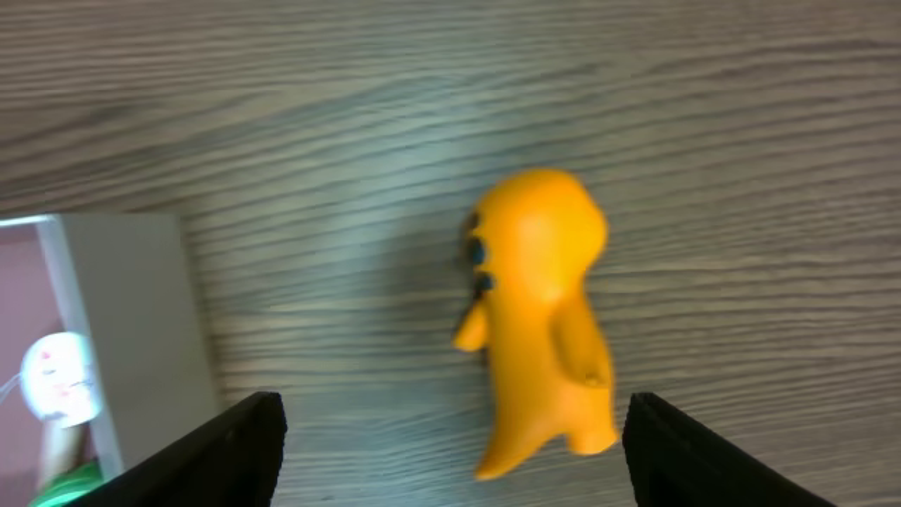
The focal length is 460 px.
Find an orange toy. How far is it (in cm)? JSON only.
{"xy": [537, 226], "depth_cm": 20.5}
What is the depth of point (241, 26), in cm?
24.5
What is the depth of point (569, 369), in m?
0.196
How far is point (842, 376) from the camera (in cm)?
28.1
